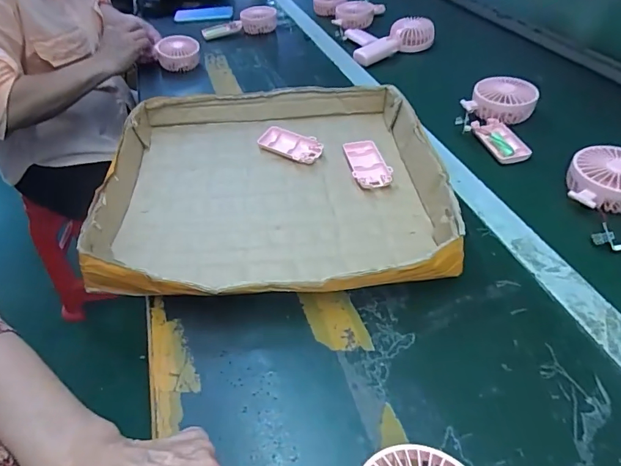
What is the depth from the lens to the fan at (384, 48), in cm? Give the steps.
Edges: (353, 52), (434, 29)
Physical size parallel to the image plane ≈ 17.7 cm
Size in pixels = √((434 - 353)² + (52 - 29)²) = 84 px
Focal length ≈ 420 px
Distance from the camera = focal length × physical size / size in pixels = 420 × 17.7 / 84 = 88.5 cm
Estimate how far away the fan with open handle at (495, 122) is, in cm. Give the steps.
Edges: (501, 76), (501, 164)
Physical size parallel to the image plane ≈ 13.1 cm
Size in pixels = 164 - 76 = 88 px
Distance from the camera = focal length × physical size / size in pixels = 420 × 13.1 / 88 = 62.5 cm
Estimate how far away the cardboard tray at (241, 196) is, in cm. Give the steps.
Edges: (79, 236), (464, 221)
Physical size parallel to the image plane ≈ 49.8 cm
Size in pixels = √((464 - 79)² + (236 - 221)²) = 385 px
Distance from the camera = focal length × physical size / size in pixels = 420 × 49.8 / 385 = 54.3 cm
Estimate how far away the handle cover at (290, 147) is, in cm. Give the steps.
Edges: (260, 136), (321, 155)
Physical size parallel to the image plane ≈ 9.5 cm
Size in pixels = √((321 - 260)² + (155 - 136)²) = 64 px
Distance from the camera = focal length × physical size / size in pixels = 420 × 9.5 / 64 = 62.3 cm
